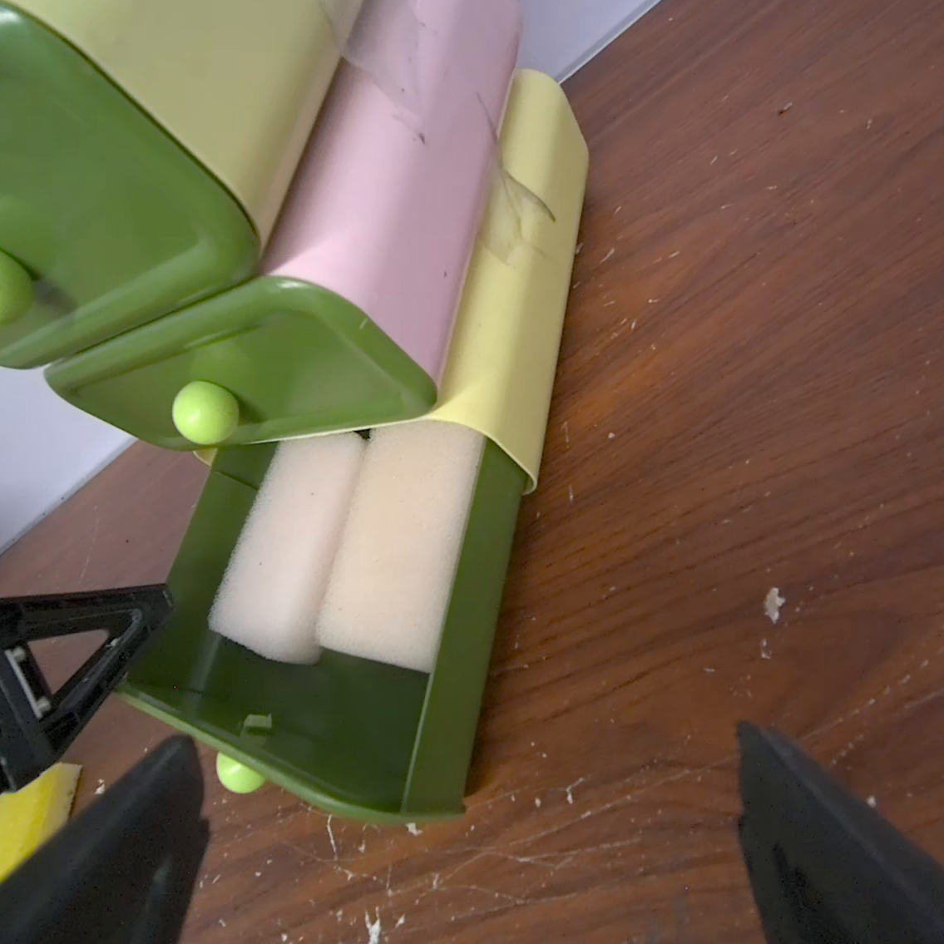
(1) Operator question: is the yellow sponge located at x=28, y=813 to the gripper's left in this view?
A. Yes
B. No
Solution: A.
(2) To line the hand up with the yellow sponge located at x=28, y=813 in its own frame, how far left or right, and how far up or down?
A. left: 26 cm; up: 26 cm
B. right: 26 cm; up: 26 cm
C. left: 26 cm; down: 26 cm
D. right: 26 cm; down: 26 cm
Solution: C.
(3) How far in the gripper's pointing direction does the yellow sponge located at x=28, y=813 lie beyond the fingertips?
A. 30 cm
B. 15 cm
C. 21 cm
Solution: B.
